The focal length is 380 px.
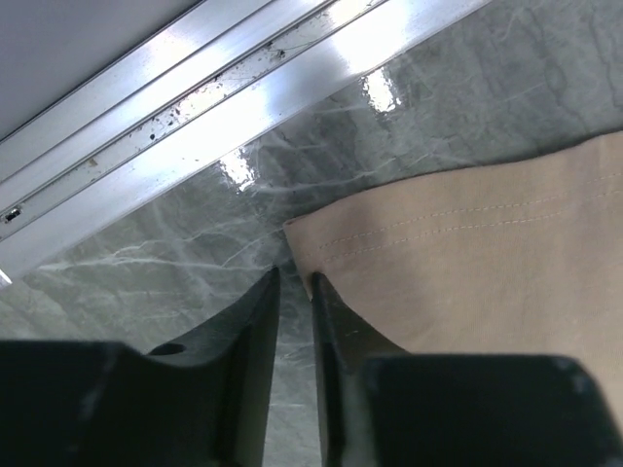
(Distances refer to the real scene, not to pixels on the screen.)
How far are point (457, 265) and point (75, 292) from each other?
0.157 m

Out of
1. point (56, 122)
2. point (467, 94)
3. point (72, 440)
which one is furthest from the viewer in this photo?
point (56, 122)

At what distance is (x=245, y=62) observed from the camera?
138mm

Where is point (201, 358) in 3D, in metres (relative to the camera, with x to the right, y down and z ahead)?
(-0.019, 0.022, 0.068)

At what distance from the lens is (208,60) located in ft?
0.449

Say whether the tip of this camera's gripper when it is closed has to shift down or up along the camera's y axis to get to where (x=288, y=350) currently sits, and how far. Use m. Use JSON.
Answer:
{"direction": "down", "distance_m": 0.033}

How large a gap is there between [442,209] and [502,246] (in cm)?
2.9

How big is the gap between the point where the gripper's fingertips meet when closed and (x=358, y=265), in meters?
0.026

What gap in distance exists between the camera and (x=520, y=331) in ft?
0.528

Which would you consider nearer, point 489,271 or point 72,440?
point 72,440

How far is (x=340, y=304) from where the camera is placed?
4.25 inches

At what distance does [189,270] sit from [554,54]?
149 millimetres

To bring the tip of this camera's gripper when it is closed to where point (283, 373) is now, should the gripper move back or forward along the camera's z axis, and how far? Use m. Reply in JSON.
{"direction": "forward", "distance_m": 0.022}

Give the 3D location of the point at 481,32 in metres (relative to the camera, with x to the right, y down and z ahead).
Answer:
(0.054, -0.064, 0.119)

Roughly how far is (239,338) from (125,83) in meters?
0.112

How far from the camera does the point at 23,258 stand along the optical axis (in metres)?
0.162

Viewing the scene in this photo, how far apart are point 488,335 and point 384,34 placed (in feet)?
0.414

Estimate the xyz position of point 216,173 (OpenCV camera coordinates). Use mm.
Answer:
(-34, -23, 138)

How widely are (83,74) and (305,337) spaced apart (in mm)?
135

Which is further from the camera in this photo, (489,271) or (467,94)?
(489,271)

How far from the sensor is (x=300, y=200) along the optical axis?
14.1 cm

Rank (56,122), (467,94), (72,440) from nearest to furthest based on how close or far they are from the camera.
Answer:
(72,440)
(467,94)
(56,122)

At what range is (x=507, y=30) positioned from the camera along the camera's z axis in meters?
0.118

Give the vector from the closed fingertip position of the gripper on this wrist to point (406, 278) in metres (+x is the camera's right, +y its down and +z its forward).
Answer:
(0.044, -0.001, 0.003)

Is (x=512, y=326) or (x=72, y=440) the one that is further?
(x=512, y=326)

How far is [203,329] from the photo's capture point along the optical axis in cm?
8.9

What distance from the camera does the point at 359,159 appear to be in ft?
0.441
